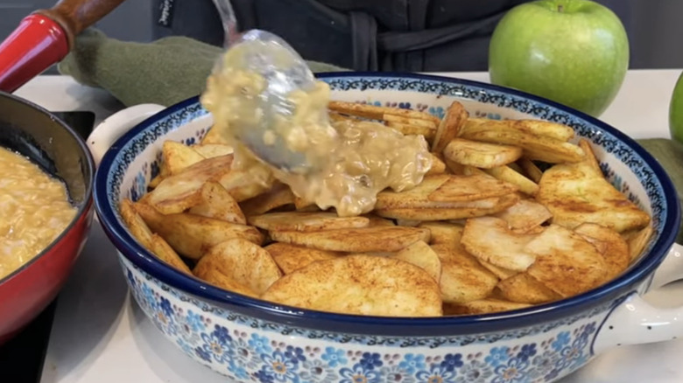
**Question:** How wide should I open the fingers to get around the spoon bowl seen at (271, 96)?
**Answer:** 53 mm

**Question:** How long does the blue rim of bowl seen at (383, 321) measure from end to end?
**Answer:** 249 mm

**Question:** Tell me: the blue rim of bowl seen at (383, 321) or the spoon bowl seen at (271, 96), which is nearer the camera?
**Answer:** the blue rim of bowl

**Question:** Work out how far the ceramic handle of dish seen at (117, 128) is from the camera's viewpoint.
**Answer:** 744 mm

